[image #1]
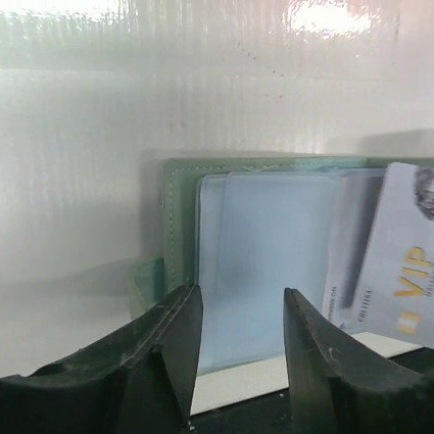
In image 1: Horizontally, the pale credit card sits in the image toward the right.
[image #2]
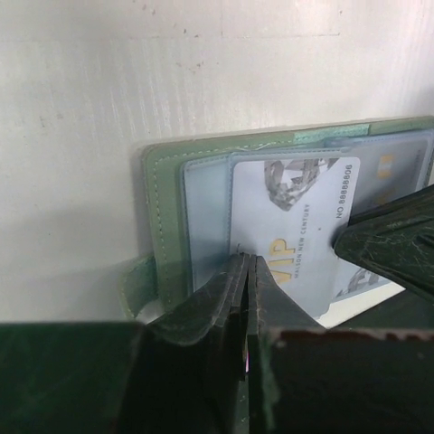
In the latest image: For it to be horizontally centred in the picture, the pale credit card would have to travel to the left.
